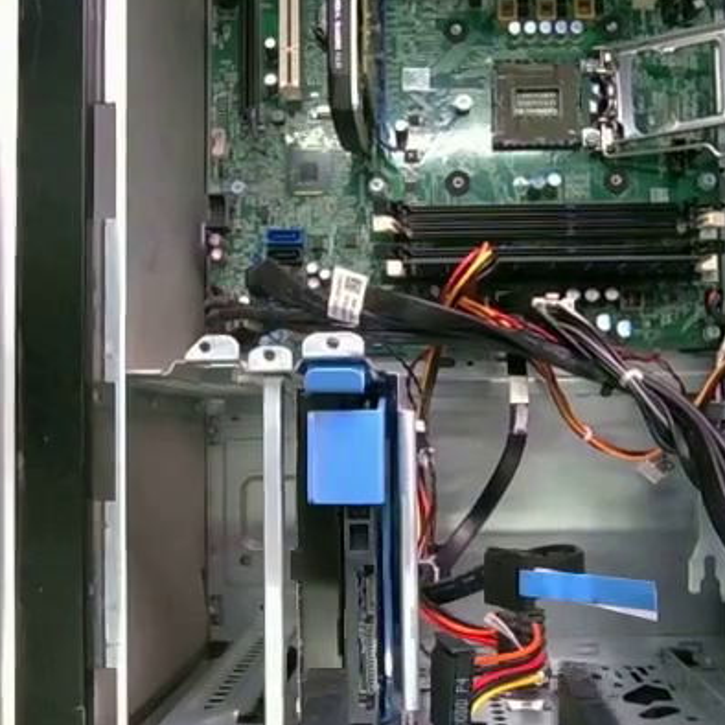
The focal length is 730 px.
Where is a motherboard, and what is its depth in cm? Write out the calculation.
Location: (413, 113)
Edges: (208, 155), (718, 155)
Size in the image = 718 - 208 = 510 px
Physical size ≈ 24.1 cm
Depth = focal length · physical size / size in the image = 730 · 24.1 / 510 = 34.5 cm
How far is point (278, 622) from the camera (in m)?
0.205
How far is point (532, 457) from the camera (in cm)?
36.0
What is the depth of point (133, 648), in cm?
24.3
